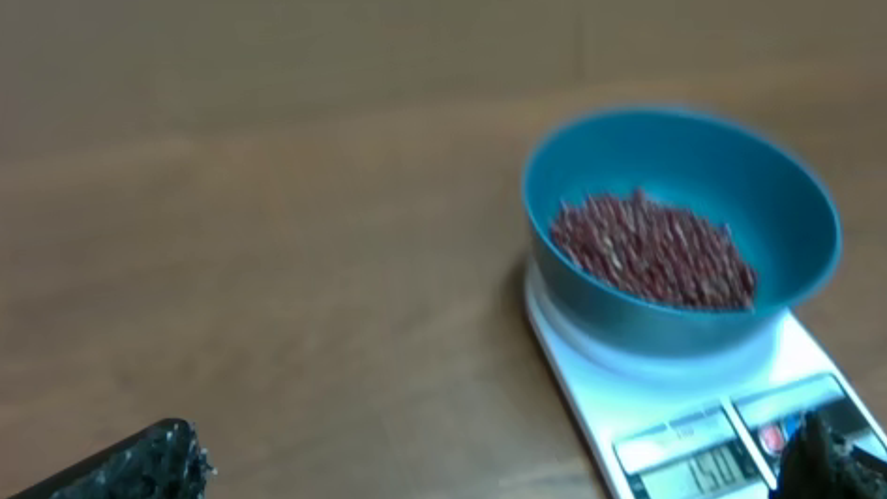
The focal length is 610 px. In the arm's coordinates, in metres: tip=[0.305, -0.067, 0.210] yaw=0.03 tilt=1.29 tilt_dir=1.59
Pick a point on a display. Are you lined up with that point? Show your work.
Display: pixel (707, 468)
Where the gripper would land, going straight down: below the image
Gap right in the image ≈ 0.113 m
Gap up in the image ≈ 0.102 m
Image right, in the arm's axes = (cos(yaw), sin(yaw)) = (cos(0.03), sin(0.03)) = (1.000, 0.030)
Image up, in the arm's axes = (-sin(yaw), cos(yaw)) = (-0.030, 1.000)
Move = gap right * image right + gap up * image up = 0.113 * (1.000, 0.030) + 0.102 * (-0.030, 1.000) = (0.110, 0.105) m
Goal = tip + move = (0.305, -0.067) + (0.110, 0.105) = (0.415, 0.038) m
Distance to move = sqrt(0.110^2 + 0.105^2) = 0.152 m
Lined up (within 0.02 m)? 0.152 >= 0.02, so no
